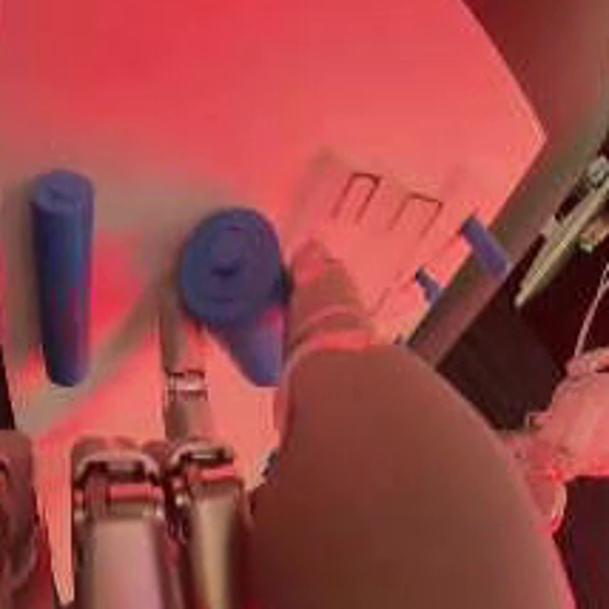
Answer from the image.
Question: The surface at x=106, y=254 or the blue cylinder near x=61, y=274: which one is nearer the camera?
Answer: The blue cylinder near x=61, y=274

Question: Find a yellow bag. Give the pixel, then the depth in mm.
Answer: No yellow bag in this image

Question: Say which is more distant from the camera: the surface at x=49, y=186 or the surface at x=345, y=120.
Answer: The surface at x=345, y=120

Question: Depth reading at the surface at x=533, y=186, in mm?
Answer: Approx. 384 mm

